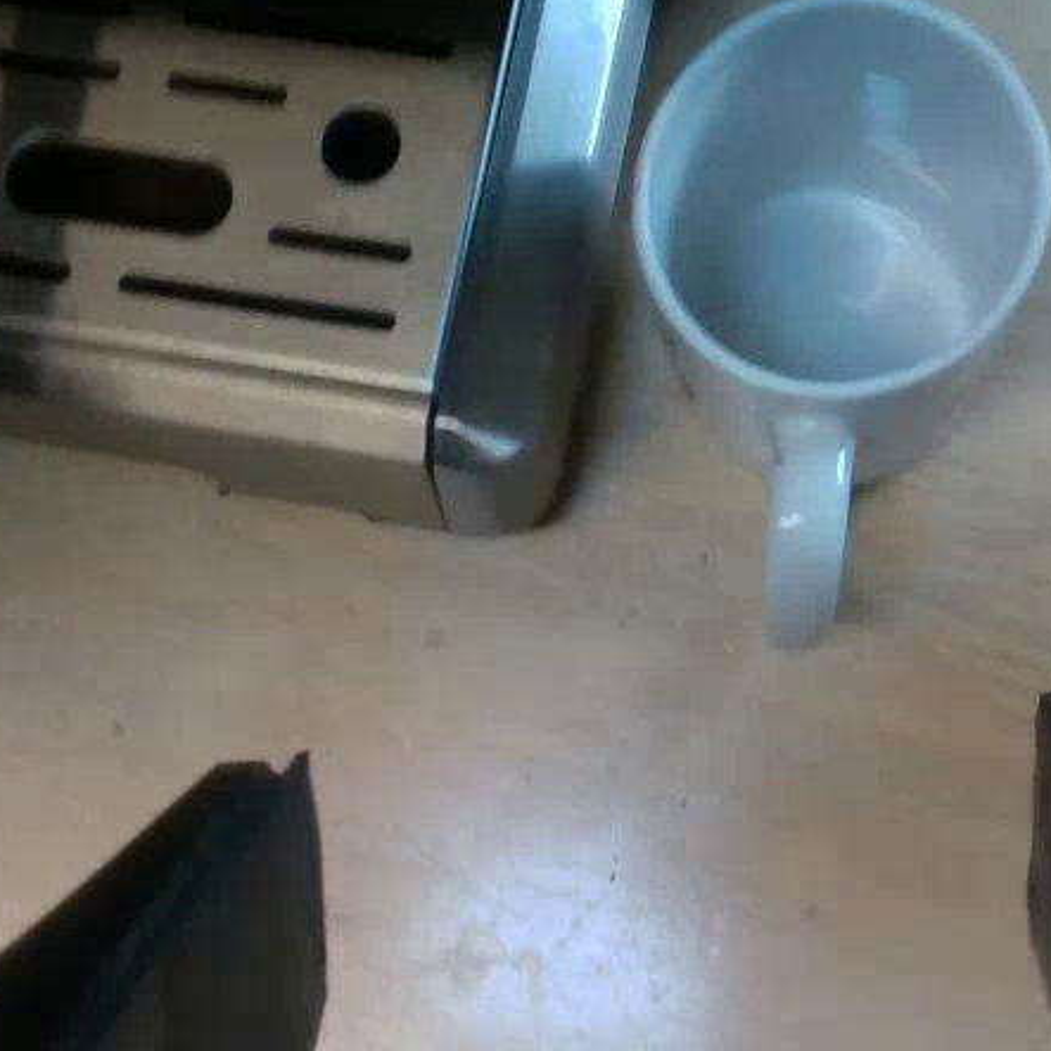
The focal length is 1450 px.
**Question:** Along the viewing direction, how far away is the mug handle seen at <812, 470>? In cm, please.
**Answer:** roughly 28.7 centimetres

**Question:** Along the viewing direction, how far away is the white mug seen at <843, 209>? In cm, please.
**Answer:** roughly 37.4 centimetres

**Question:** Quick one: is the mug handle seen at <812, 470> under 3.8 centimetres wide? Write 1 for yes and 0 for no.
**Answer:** 1

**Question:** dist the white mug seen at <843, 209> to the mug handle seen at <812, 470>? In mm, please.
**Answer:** roughly 113 millimetres

